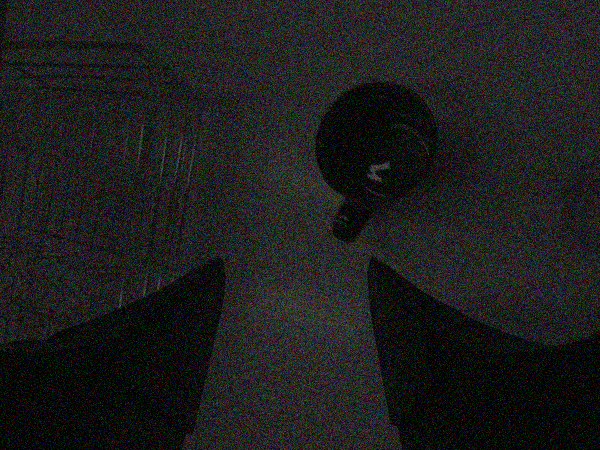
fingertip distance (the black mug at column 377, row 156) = 23.1 cm
